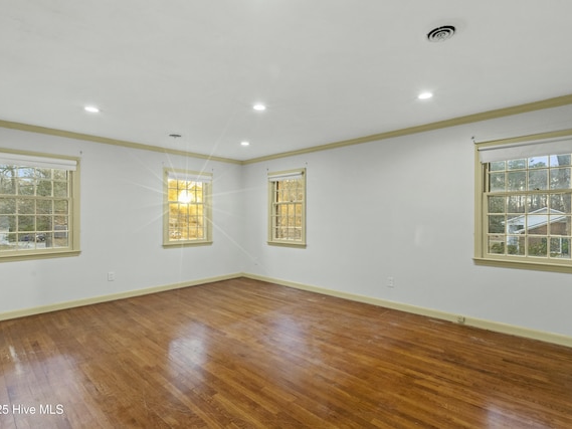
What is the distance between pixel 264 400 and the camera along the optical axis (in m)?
2.30

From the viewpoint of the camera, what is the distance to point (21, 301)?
425 cm

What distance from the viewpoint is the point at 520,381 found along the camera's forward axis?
2.50 meters

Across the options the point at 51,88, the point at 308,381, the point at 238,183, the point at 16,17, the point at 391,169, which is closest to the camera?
the point at 16,17

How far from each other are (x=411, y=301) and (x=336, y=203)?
75.1 inches

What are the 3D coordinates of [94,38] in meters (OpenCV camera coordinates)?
(-1.33, -1.22, 2.21)

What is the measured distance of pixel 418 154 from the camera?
4.28m

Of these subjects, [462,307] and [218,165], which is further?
[218,165]

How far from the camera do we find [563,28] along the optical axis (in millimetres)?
2030

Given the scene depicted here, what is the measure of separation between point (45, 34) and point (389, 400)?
352cm

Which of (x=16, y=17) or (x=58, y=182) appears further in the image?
(x=58, y=182)

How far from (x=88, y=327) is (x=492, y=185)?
17.0 ft

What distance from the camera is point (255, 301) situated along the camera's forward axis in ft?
16.2

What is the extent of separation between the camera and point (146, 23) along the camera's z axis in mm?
2034

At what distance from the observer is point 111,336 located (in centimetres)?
356

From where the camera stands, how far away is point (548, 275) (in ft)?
10.8

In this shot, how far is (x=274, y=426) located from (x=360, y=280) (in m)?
3.15

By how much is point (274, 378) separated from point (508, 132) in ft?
12.0

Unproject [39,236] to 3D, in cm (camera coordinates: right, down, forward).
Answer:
(-345, 31, 449)

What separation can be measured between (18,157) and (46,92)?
1.61 m

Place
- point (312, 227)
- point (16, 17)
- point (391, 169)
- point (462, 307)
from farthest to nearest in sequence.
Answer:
point (312, 227) → point (391, 169) → point (462, 307) → point (16, 17)

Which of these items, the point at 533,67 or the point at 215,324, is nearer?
the point at 533,67

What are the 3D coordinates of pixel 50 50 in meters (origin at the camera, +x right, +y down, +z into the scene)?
(-1.75, -1.22, 2.38)
